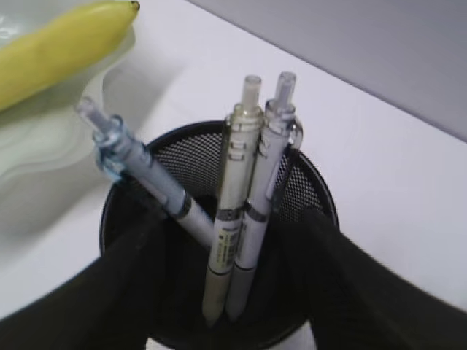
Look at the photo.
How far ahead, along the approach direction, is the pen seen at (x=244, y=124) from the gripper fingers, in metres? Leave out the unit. 0.014
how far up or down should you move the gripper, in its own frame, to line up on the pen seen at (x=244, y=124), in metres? up by 0.035
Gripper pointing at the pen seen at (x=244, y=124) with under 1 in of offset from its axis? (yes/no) No.
